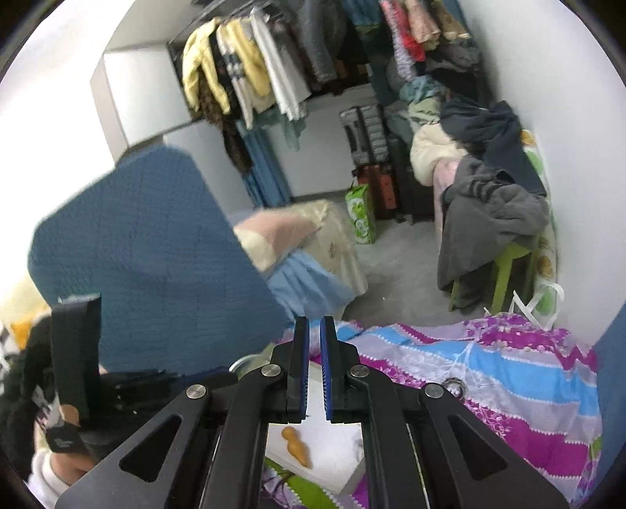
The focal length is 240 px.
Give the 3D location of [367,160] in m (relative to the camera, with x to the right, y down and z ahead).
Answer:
(0.374, -0.657, 1.451)

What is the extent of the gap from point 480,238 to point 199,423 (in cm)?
73.2

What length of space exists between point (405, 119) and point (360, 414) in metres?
1.54

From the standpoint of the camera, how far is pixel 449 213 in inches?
28.43

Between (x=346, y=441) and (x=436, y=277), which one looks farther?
(x=436, y=277)

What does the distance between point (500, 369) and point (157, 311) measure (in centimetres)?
58.5

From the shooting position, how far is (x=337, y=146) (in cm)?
202.2

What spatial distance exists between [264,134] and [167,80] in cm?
117.9

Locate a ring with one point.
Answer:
[454, 386]

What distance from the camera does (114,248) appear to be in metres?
0.26

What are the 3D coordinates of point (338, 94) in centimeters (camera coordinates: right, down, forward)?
(22.8, -136.5, 162.8)

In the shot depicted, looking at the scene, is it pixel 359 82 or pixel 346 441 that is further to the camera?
pixel 359 82

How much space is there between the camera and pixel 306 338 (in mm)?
101

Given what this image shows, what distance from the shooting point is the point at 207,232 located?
39.4 cm

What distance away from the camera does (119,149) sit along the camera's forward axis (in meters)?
1.27

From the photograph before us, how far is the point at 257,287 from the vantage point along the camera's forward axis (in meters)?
0.48

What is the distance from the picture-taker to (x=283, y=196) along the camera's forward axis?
97.68 inches

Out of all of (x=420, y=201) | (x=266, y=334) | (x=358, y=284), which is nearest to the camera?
(x=266, y=334)
